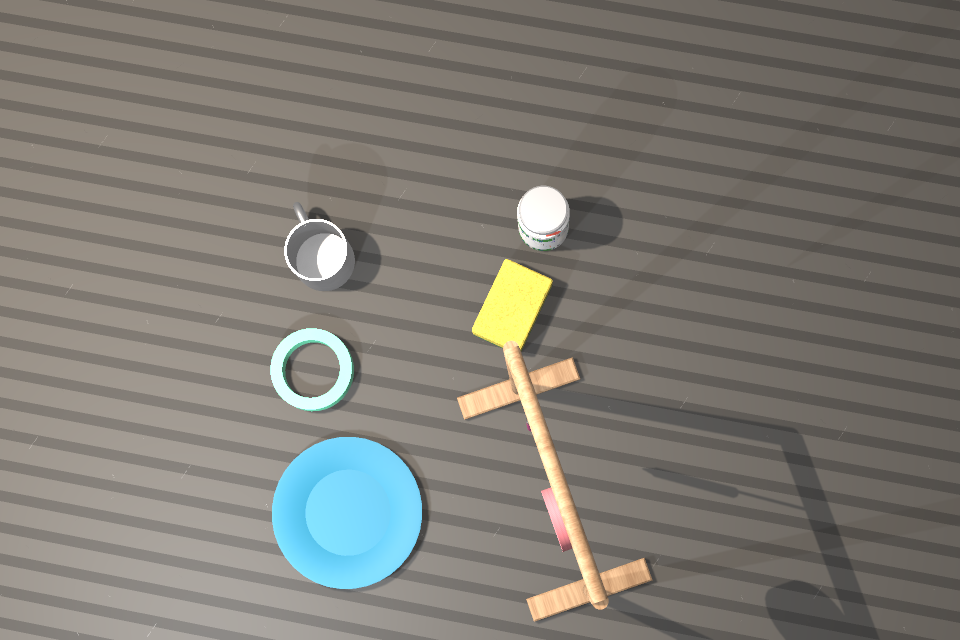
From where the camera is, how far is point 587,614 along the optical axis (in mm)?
1964

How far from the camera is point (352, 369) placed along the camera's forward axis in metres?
2.01

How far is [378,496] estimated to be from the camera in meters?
1.99

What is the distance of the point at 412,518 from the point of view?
1978mm

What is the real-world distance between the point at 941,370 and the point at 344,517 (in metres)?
0.80

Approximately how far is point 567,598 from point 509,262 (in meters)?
0.44

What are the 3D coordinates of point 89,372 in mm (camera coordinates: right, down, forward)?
(-518, 70, 2038)

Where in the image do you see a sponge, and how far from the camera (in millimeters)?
(512, 305), 1990 millimeters

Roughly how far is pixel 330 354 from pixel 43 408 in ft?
1.27

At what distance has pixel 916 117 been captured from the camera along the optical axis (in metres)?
2.04

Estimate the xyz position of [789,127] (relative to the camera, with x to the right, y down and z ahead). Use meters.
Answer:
(0.412, -0.256, 2.045)

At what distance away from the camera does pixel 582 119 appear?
81.06 inches

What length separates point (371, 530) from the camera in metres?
1.99

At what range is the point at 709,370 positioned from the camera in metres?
2.00

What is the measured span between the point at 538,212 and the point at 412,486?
389 millimetres
